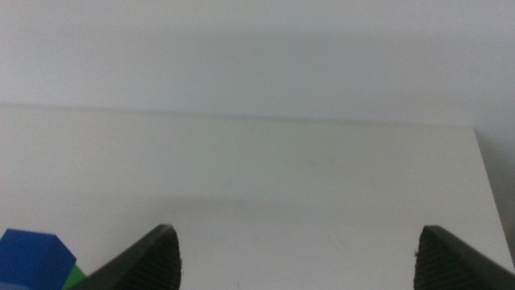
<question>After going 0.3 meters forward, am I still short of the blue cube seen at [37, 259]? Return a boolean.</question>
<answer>false</answer>
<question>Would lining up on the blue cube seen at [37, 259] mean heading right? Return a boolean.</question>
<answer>false</answer>
